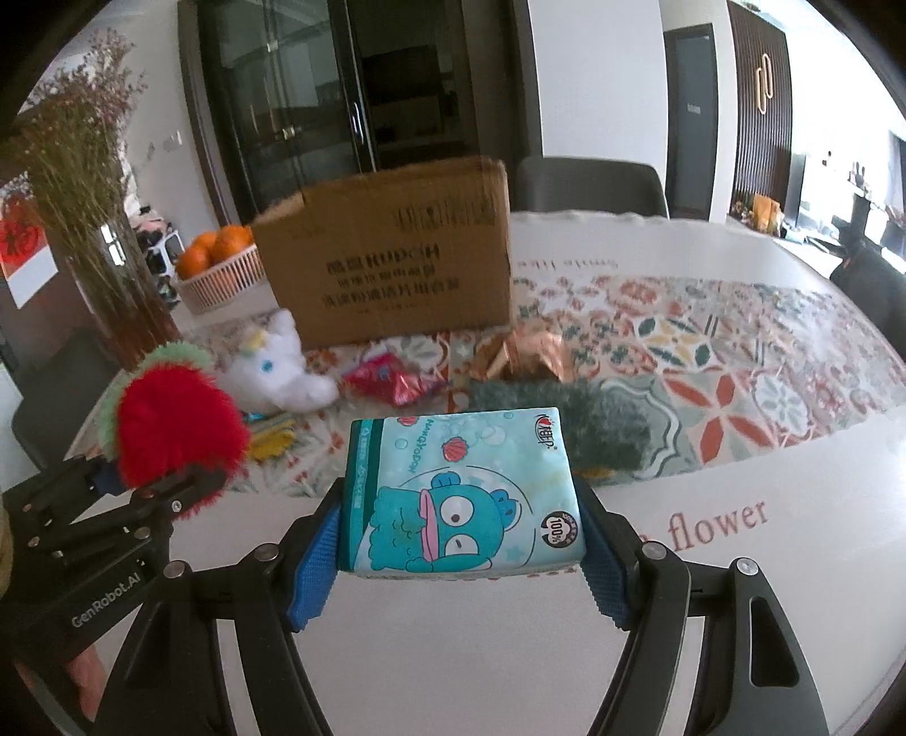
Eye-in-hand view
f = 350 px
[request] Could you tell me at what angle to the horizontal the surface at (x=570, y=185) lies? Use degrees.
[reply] 56
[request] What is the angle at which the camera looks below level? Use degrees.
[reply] 40
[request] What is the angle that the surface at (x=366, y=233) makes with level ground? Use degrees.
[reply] 88
